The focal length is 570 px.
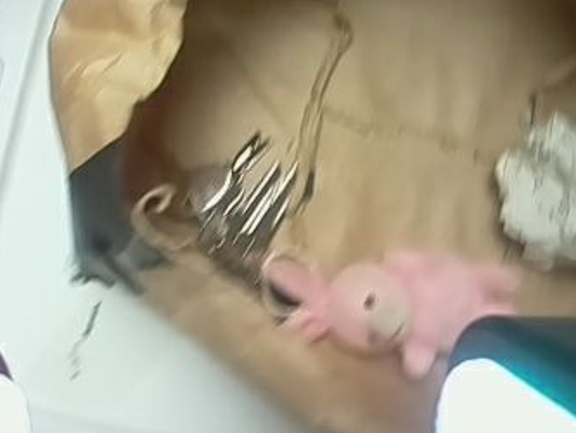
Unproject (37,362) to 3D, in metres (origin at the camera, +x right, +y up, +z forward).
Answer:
(-0.118, -0.071, 0.263)

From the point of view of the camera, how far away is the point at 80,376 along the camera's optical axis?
26.5cm

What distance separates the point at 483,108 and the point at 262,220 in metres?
0.121

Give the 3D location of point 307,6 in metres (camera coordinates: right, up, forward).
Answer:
(0.011, 0.107, 0.287)

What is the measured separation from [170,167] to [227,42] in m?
0.070

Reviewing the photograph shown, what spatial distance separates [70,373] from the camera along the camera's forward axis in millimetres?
264

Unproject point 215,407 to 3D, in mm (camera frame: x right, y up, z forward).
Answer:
(-33, -89, 268)

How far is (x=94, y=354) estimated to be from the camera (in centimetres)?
26.6

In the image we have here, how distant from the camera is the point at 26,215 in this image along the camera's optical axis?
10.57 inches

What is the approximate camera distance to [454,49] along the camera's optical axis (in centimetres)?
28.9

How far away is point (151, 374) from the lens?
26.7 cm

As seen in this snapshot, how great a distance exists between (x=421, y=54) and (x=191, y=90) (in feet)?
0.382

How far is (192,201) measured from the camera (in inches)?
10.76

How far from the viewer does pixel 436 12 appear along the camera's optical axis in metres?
0.290

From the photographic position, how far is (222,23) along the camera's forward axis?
28.3cm
